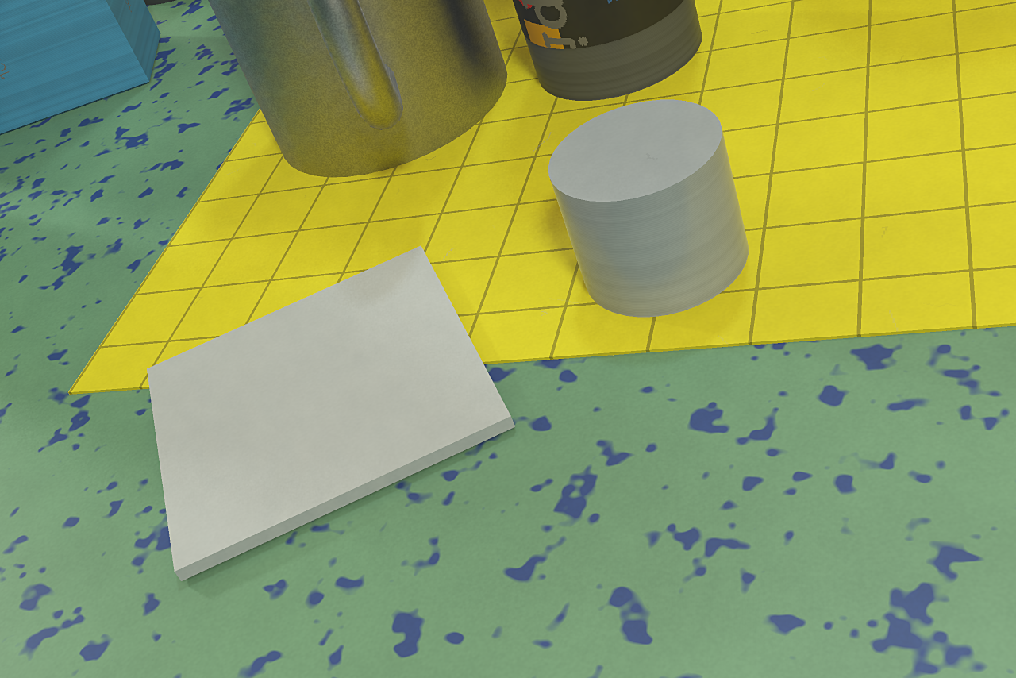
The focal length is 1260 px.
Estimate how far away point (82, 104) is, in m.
0.418
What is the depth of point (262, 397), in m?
0.259
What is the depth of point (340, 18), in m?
0.259
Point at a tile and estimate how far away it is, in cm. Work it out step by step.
Pixel: (315, 410)
Edges: (161, 476), (468, 334)
Apparent span = √((468 - 161)² + (476 - 334)²) = 338 px
Real span ≈ 6.7 cm
Distance from the camera = focal length × real span / apparent span = 1260 × 6.7 / 338 = 25.0 cm
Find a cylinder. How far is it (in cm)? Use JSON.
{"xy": [651, 207], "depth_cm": 22.9}
